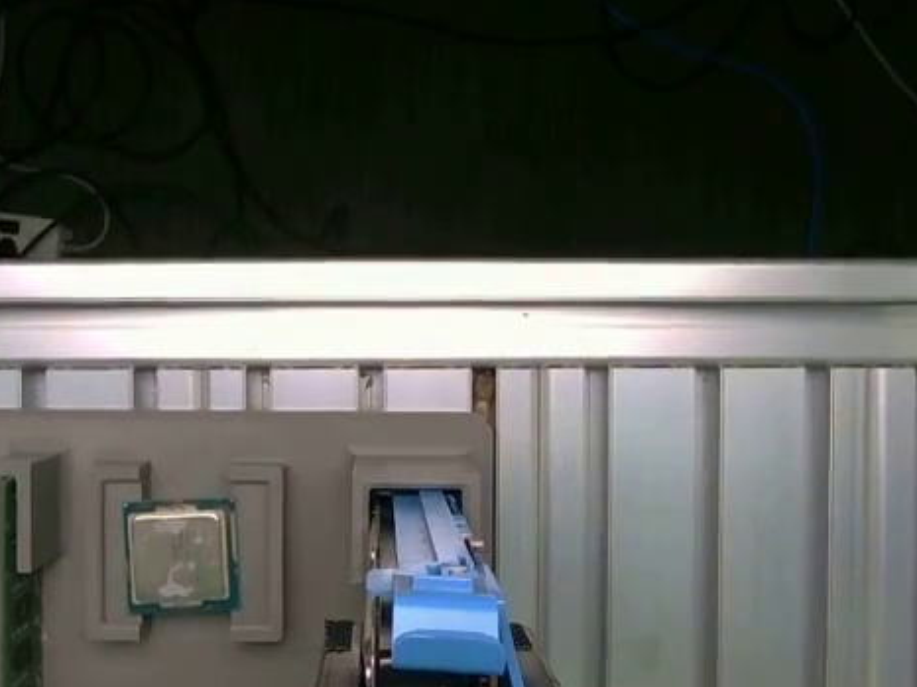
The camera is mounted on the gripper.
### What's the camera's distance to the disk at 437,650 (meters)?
0.12 m

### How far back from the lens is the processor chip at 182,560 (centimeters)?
26 cm

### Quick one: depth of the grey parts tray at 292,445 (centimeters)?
27 cm

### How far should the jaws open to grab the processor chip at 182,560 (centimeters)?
4 cm

